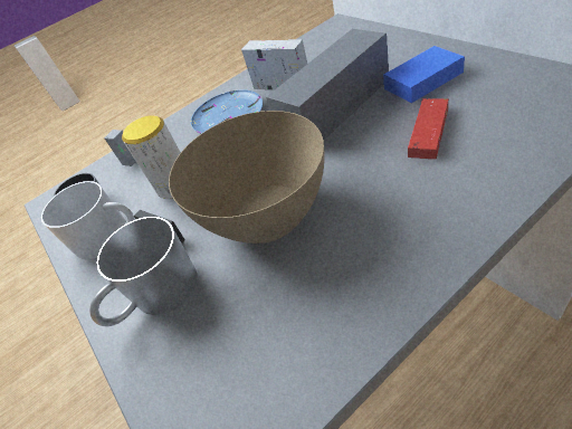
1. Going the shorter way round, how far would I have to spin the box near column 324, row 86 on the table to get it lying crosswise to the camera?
approx. 48 degrees
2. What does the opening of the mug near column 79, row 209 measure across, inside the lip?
approx. 88 mm
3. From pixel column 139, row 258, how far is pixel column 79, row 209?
approx. 177 mm
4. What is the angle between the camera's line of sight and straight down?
approx. 45 degrees
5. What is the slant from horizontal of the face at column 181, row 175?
approx. 79 degrees
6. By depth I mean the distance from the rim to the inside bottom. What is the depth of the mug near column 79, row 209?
approx. 72 mm
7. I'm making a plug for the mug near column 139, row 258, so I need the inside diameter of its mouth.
approx. 93 mm
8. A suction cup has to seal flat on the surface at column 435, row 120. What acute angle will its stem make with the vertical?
approx. 0 degrees
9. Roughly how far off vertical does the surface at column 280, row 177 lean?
approx. 37 degrees
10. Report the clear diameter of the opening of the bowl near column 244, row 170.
approx. 200 mm
